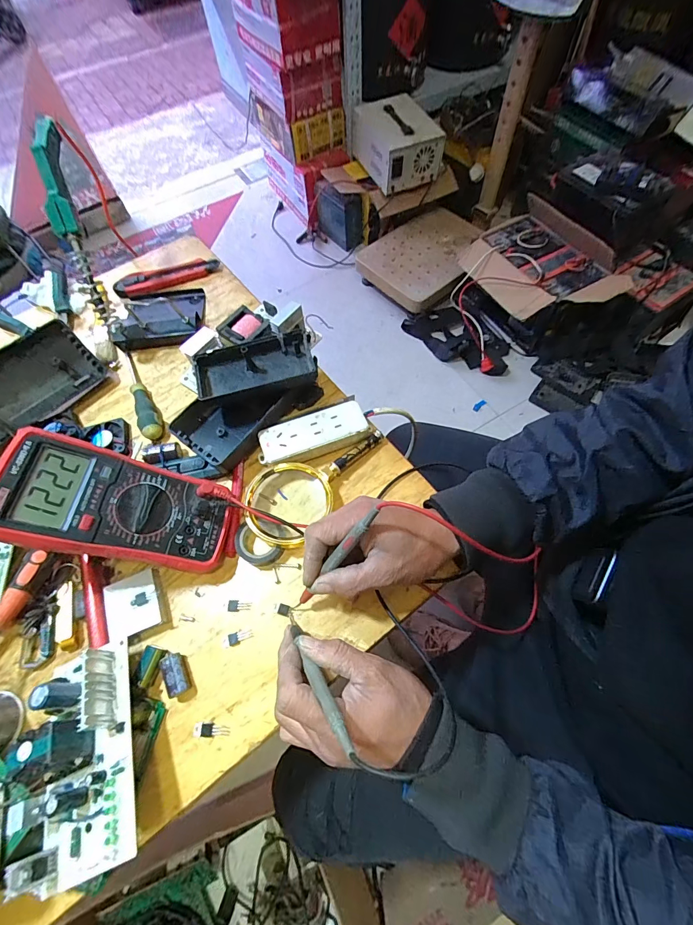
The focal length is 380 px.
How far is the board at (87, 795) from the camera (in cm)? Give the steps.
Edges: (73, 661), (73, 890)
Physical size parallel to the image plane ≈ 17.1 cm
Apparent size = 890 − 661 = 229 px
Distance = focal length × physical size / apparent size = 380 × 17.1 / 229 = 28.4 cm
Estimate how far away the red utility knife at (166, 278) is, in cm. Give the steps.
Edges: (114, 290), (220, 268)
Physical size parallel to the image plane ≈ 16.1 cm
Apparent size = √((220 − 114)² + (290 − 268)²) = 108 px
Distance = focal length × physical size / apparent size = 380 × 16.1 / 108 = 56.6 cm
